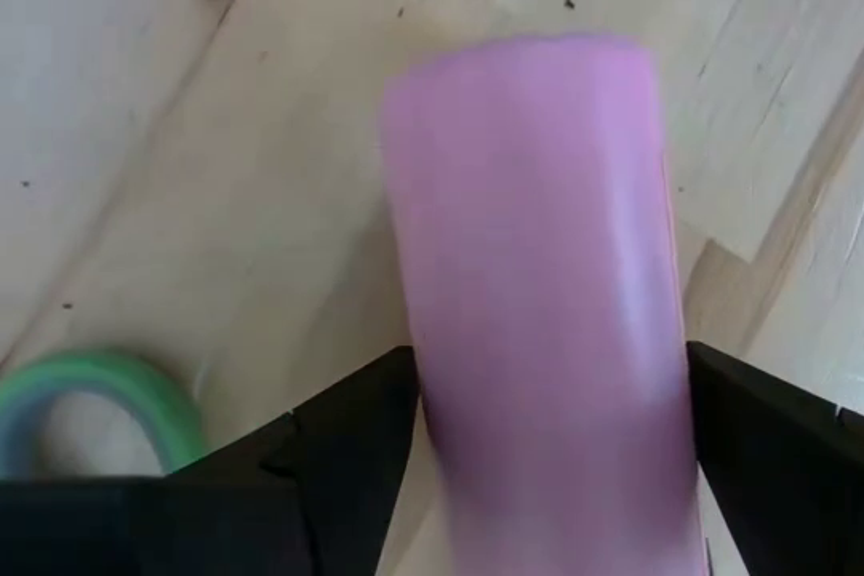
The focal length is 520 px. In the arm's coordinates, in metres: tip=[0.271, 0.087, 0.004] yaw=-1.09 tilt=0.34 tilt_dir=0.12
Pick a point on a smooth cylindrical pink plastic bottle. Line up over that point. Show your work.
Smooth cylindrical pink plastic bottle: at (536, 288)
Going straight down, the gripper lands at: (558, 374)
Offset right in the image ~ -0.008 m
Offset up in the image ~ 0.019 m
Image right, in the arm's axes = (cos(yaw), sin(yaw)) = (cos(-1.09), sin(-1.09)) = (0.462, -0.887)
Image up, in the arm's axes = (-sin(yaw), cos(yaw)) = (0.887, 0.462)
Move = offset right * image right + offset up * image up = -0.008 * (0.462, -0.887) + 0.019 * (0.887, 0.462) = (0.013, 0.016) m
New position = tip + move = (0.271, 0.087) + (0.013, 0.016) = (0.284, 0.103) m
Length of the move = sqrt(0.013**2 + 0.016**2) = 0.021 m
Lined up to begin with (within 0.02 m)? 0.021 >= 0.02, so no
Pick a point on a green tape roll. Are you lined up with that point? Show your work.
Green tape roll: at (88, 407)
Going straight down, the gripper lands at: (558, 374)
Offset right in the image ~ -0.103 m
Offset up in the image ~ -0.009 m
Image right, in the arm's axes = (cos(yaw), sin(yaw)) = (cos(-1.09), sin(-1.09)) = (0.462, -0.887)
Image up, in the arm's axes = (-sin(yaw), cos(yaw)) = (0.887, 0.462)
Move = offset right * image right + offset up * image up = -0.103 * (0.462, -0.887) + (-0.009) * (0.887, 0.462) = (-0.056, 0.087) m
New position = tip + move = (0.271, 0.087) + (-0.056, 0.087) = (0.215, 0.174) m
Length of the move = sqrt((-0.056)**2 + 0.087**2) = 0.103 m
Lined up (within 0.02 m)? 0.103 >= 0.02, so no
